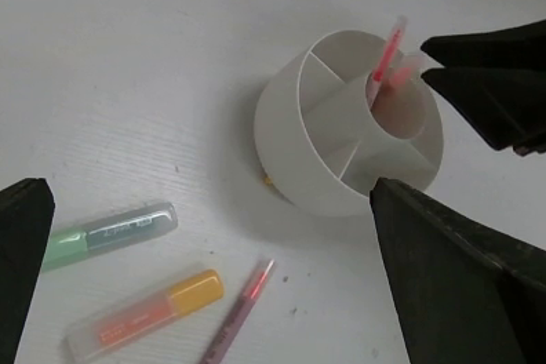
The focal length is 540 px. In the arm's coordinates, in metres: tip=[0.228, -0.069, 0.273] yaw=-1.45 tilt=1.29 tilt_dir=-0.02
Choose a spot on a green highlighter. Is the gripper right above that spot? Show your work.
Green highlighter: pixel (71, 246)
Going straight down, the gripper lands at: (60, 281)
Offset right in the image ≈ 0.003 m
Offset up in the image ≈ 0.022 m
Image right, in the arm's axes = (cos(yaw), sin(yaw)) = (cos(-1.45), sin(-1.45)) = (0.121, -0.993)
Image up, in the arm's axes = (-sin(yaw), cos(yaw)) = (0.993, 0.121)
Move = offset right × image right + offset up × image up = 0.003 × (0.121, -0.993) + 0.022 × (0.993, 0.121) = (0.022, 0.000) m
Goal = tip + move = (0.228, -0.069) + (0.022, 0.000) = (0.250, -0.069) m
Distance to move = √(0.022² + 0.000²) = 0.022 m
Lined up (within 0.02 m)? 0.022 ≥ 0.02, so no
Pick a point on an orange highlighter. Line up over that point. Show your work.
Orange highlighter: pixel (101, 335)
Going straight down, the gripper lands at: (60, 281)
Offset right in the image ≈ 0.030 m
Offset up in the image ≈ -0.036 m
Image right, in the arm's axes = (cos(yaw), sin(yaw)) = (cos(-1.45), sin(-1.45)) = (0.121, -0.993)
Image up, in the arm's axes = (-sin(yaw), cos(yaw)) = (0.993, 0.121)
Move = offset right × image right + offset up × image up = 0.030 × (0.121, -0.993) + (-0.036) × (0.993, 0.121) = (-0.032, -0.034) m
Goal = tip + move = (0.228, -0.069) + (-0.032, -0.034) = (0.196, -0.103) m
Distance to move = √((-0.032)² + (-0.034)²) = 0.047 m
Already lined up (within 0.02 m)? 0.047 ≥ 0.02, so no
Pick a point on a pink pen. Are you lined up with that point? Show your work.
Pink pen: pixel (243, 308)
Going straight down, the gripper lands at: (60, 281)
Offset right in the image ≈ 0.141 m
Offset up in the image ≈ -0.016 m
Image right, in the arm's axes = (cos(yaw), sin(yaw)) = (cos(-1.45), sin(-1.45)) = (0.121, -0.993)
Image up, in the arm's axes = (-sin(yaw), cos(yaw)) = (0.993, 0.121)
Move = offset right × image right + offset up × image up = 0.141 × (0.121, -0.993) + (-0.016) × (0.993, 0.121) = (0.001, -0.142) m
Goal = tip + move = (0.228, -0.069) + (0.001, -0.142) = (0.229, -0.211) m
Distance to move = √(0.001² + (-0.142)²) = 0.142 m
Lined up (within 0.02 m)? 0.142 ≥ 0.02, so no
